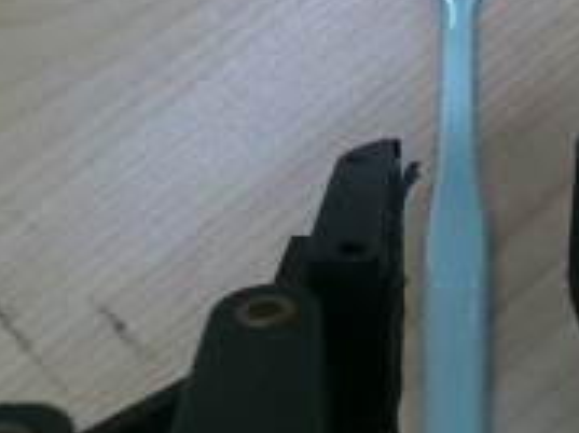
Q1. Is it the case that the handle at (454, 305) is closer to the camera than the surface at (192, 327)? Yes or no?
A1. yes

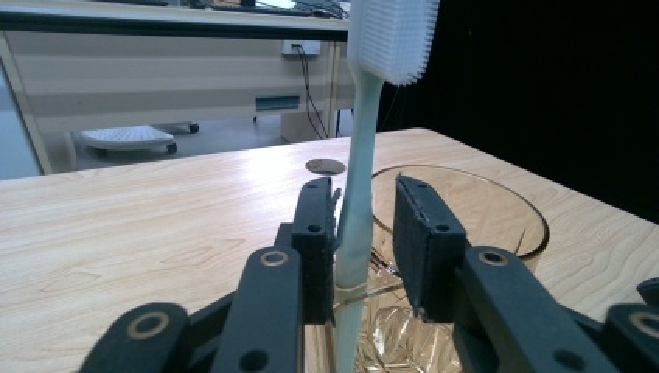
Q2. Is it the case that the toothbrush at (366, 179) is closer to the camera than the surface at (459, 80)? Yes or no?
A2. yes

